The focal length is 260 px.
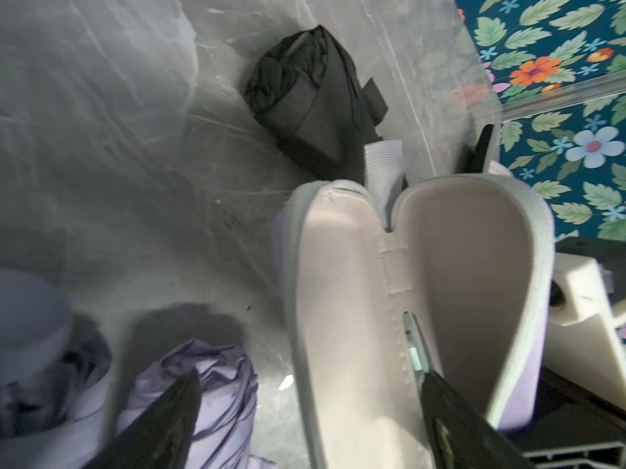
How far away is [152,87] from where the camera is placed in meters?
0.139

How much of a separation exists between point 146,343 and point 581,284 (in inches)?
8.57

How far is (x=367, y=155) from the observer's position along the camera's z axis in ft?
0.450

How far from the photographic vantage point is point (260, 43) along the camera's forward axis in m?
0.183

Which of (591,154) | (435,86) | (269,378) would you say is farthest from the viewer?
(591,154)

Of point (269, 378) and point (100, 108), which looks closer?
point (100, 108)

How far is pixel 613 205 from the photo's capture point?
0.571 meters

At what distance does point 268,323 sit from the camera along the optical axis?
0.622 feet

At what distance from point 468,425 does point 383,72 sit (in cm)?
31.4

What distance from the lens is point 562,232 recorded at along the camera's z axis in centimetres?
62.8

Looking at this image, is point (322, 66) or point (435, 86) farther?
point (435, 86)

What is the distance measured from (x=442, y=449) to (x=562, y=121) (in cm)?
87.8

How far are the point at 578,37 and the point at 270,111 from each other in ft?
2.282

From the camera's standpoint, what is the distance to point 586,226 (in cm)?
59.8

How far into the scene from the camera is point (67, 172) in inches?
4.61

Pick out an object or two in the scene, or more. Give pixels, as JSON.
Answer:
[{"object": "oblong clamshell zip sleeve", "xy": [337, 324]}]

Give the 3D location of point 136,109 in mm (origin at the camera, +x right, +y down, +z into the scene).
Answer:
(-90, -59, 134)

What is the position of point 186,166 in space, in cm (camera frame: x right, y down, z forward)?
(-7.2, -3.6, 15.1)
